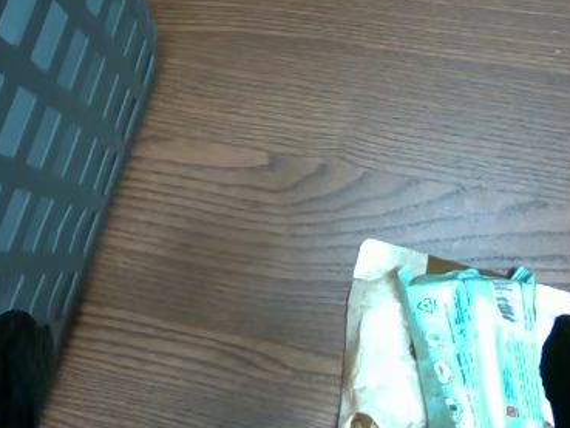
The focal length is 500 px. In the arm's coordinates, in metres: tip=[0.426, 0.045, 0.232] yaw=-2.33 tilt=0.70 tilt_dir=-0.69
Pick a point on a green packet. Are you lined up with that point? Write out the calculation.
Green packet: pixel (471, 309)
Going straight down, the gripper lands at: (302, 305)
Offset right in the picture ≈ 0.097 m
Offset up in the picture ≈ 0.000 m
Picture right, in the arm's axes = (cos(yaw), sin(yaw)) = (cos(-2.33), sin(-2.33)) = (-0.688, -0.725)
Picture up, in the arm's axes = (-sin(yaw), cos(yaw)) = (0.725, -0.688)
Move = offset right × picture right + offset up × picture up = 0.097 × (-0.688, -0.725) + 0.000 × (0.725, -0.688) = (-0.067, -0.070) m
New position = tip + move = (0.426, 0.045) + (-0.067, -0.070) = (0.359, -0.025) m
Length of the move = √((-0.067)² + (-0.070)²) = 0.097 m
Lined up (within 0.02 m)? 0.097 ≥ 0.02, so no
